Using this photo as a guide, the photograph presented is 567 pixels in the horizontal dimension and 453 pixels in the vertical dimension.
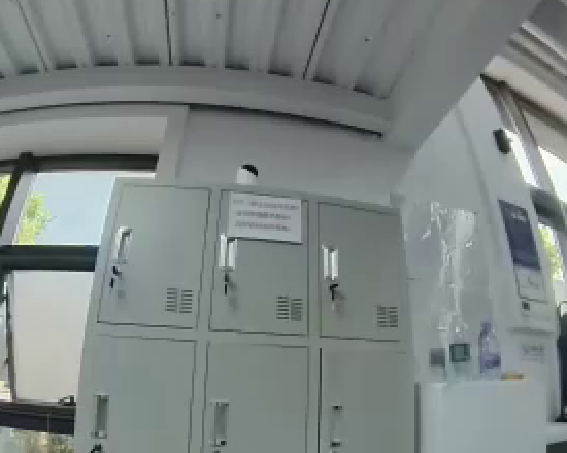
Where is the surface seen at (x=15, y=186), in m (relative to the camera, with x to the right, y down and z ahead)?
(-1.567, -0.353, 1.554)

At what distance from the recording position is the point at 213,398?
0.636m

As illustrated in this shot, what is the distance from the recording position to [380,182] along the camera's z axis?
1743 millimetres

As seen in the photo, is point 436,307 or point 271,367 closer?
point 271,367

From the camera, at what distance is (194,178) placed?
1.508 meters

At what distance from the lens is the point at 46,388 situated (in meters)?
1.132

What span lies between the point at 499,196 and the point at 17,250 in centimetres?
294.5

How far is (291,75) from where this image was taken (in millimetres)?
1831

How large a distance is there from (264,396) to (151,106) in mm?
1616

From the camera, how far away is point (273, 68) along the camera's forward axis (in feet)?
5.903

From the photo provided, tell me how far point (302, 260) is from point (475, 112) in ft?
7.906

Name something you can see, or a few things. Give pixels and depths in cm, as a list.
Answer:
- lockers [240,357]: 70.1 cm

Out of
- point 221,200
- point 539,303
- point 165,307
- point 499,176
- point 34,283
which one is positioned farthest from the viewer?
point 499,176

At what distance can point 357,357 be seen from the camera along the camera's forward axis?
76.3 centimetres

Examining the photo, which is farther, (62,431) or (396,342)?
(62,431)

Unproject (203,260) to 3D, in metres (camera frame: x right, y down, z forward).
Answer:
(-0.212, 0.084, 0.811)

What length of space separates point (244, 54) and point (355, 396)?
1741 mm

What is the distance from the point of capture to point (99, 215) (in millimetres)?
1651
